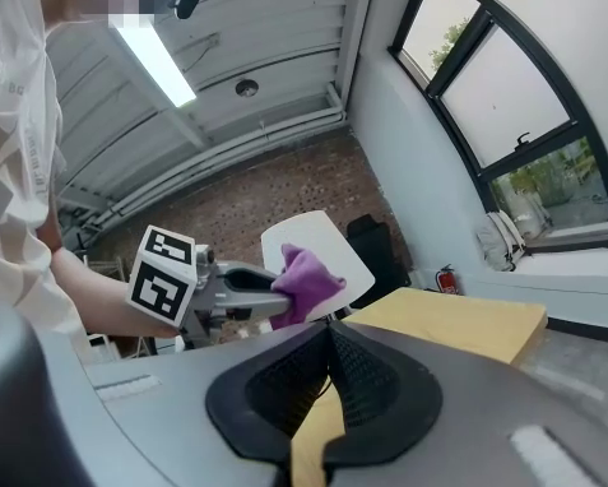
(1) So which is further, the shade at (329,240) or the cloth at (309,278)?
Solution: the shade
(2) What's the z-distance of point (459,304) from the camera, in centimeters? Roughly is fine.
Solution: about 42 centimeters
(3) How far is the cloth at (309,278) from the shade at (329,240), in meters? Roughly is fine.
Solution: about 0.10 meters
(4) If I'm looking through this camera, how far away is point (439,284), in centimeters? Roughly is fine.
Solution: about 147 centimeters
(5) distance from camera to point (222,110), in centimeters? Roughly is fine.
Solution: about 187 centimeters
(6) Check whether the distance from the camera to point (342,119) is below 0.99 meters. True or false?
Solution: false
